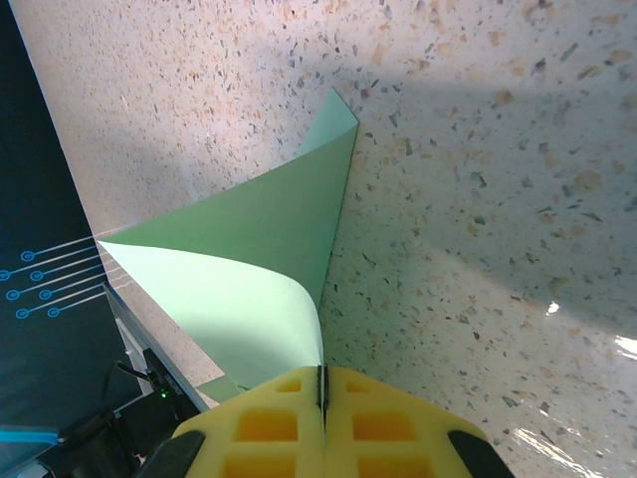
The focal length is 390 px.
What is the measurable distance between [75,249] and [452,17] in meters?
0.73

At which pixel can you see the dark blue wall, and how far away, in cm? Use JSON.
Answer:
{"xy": [38, 246], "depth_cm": 62.5}

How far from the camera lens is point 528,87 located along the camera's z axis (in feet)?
0.26

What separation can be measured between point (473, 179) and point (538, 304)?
34 mm

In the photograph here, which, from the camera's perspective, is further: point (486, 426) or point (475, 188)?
point (486, 426)

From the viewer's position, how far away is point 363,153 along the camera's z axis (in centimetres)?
12.1

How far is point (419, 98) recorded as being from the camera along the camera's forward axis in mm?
100

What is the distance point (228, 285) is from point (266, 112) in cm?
7.8

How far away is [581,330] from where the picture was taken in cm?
8.9

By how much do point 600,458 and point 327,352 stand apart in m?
0.11

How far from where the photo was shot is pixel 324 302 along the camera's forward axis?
0.548 feet

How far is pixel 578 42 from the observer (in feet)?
0.23

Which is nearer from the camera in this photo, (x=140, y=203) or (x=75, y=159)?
(x=140, y=203)

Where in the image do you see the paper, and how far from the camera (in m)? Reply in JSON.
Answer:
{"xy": [249, 269], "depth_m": 0.099}

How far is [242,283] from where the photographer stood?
0.10 meters

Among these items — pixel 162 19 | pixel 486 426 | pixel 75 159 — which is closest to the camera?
pixel 486 426

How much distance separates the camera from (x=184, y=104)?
20.2 cm

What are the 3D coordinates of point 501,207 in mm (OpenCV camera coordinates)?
(44, -9, 94)

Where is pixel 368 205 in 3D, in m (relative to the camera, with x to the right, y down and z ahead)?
(0.016, -0.012, 0.127)
